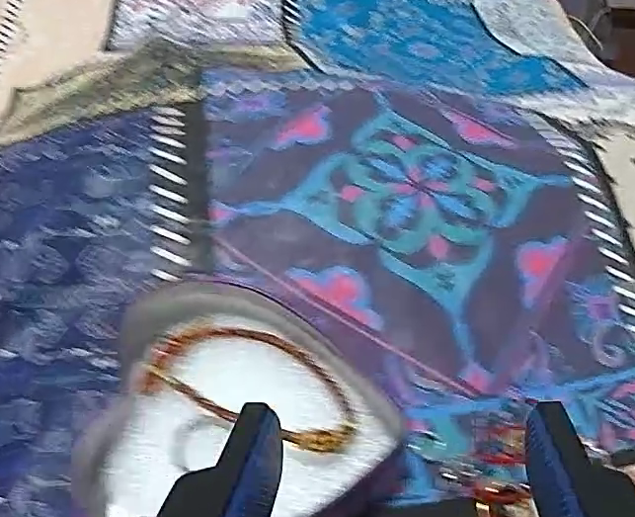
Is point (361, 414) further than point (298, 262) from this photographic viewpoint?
No

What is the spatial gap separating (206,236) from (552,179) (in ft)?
0.55

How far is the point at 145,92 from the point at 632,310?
278 mm

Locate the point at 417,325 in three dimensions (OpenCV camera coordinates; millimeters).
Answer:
(39, 27, 238)

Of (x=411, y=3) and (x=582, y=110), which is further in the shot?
(x=411, y=3)

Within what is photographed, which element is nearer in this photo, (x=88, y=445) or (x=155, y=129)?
(x=88, y=445)

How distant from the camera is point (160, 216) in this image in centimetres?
25.8

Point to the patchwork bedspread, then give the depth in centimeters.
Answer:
(423,182), 27.3 centimeters

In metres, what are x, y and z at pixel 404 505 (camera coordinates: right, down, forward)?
(0.027, 0.082, 0.188)

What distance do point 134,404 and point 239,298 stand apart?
0.05 m

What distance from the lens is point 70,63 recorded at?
47.4 cm

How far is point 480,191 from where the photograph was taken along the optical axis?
0.891 feet

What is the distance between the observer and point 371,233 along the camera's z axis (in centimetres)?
25.7

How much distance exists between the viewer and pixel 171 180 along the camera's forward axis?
0.874 ft

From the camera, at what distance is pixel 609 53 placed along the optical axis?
131.7 centimetres

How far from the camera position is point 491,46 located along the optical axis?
0.57 meters

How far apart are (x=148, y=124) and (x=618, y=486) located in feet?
0.88

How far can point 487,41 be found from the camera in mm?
590
